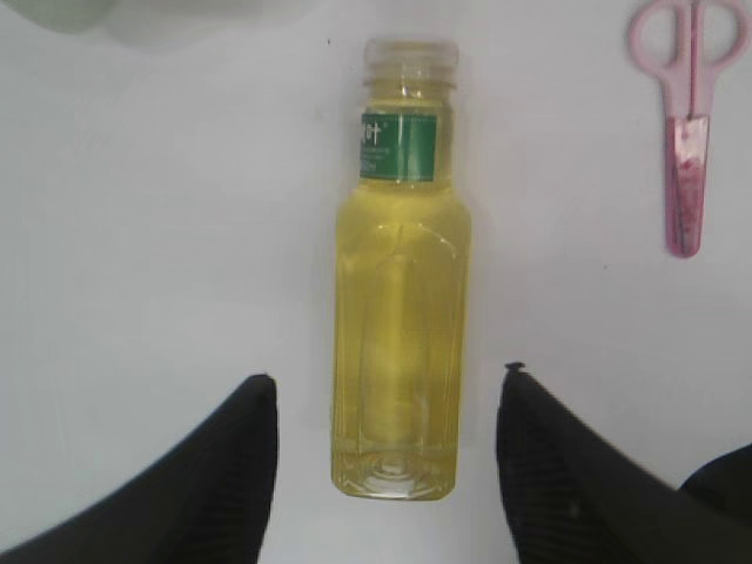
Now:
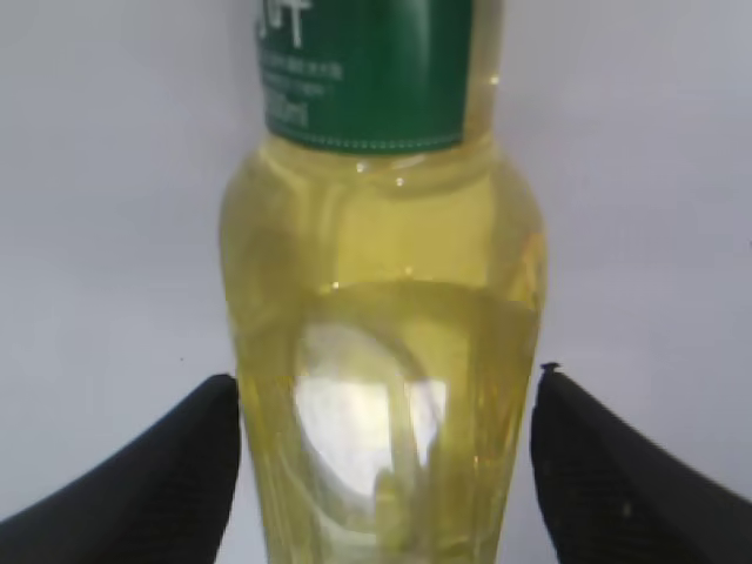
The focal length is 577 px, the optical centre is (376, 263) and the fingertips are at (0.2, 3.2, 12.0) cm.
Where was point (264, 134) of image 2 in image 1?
[358, 178]
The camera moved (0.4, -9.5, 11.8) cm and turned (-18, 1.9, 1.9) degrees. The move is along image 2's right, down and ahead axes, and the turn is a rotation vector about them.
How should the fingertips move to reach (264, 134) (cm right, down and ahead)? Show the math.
Same point in image 1: (358, 178)
Lens distortion: small
Without the rotation = (358, 178) rotated by (18, -1.9, -1.9) degrees = (329, -22)
Parallax in y = -22 - 134 = -156 px
Pixels from centre = -22 - 263 = -285 px
Depth = (focal length * move down - pixels from centre * move ahead) / parallax = (577 * (-9.5) - (-285) * 11.8) / (-156) = (-5481.5 - (-3363)) / (-156) = -2118.5 / (-156) = 13.6 cm
Right of the camera = (x - centre x) * depth / focal length = (264 - 376) * 13.6 / 577 = -2.6 cm
Down from the camera = (y - centre y) * depth / focal length = (134 - 263) * 13.6 / 577 = -3.0 cm
Offset = (right, down, depth) - fingertips = (-2.6, -3.0, 13.6) - (0.2, 3.2, 12.0) = (-2.8, -6.2, 1.6) cm
Would closing now pinch that exact spot? no
